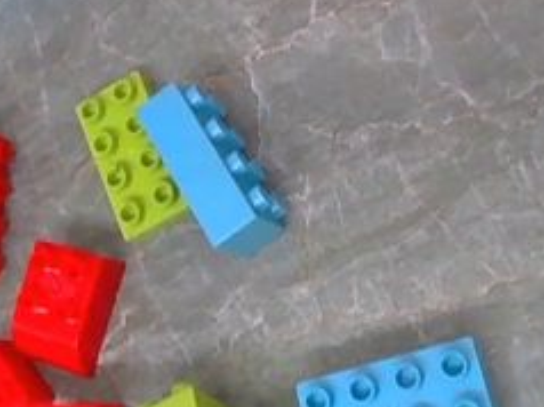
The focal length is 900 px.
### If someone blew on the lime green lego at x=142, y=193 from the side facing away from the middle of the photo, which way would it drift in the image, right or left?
right

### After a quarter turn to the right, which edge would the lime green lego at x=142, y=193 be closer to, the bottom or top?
top

